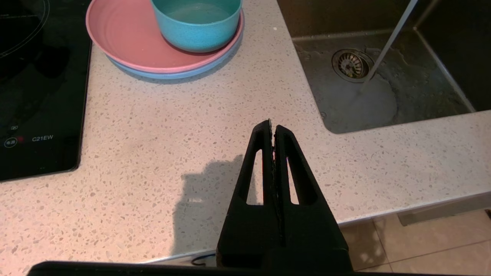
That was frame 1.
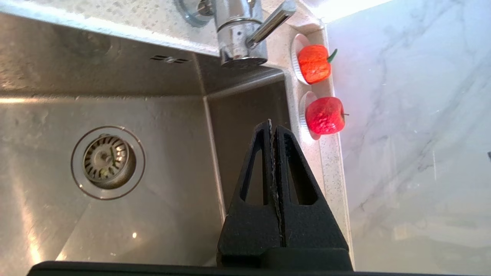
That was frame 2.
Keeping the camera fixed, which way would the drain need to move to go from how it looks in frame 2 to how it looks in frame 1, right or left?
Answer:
right
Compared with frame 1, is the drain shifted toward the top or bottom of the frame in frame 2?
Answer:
bottom
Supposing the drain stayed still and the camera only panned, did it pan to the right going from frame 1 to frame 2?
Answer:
yes
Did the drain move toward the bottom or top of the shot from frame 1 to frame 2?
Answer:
bottom
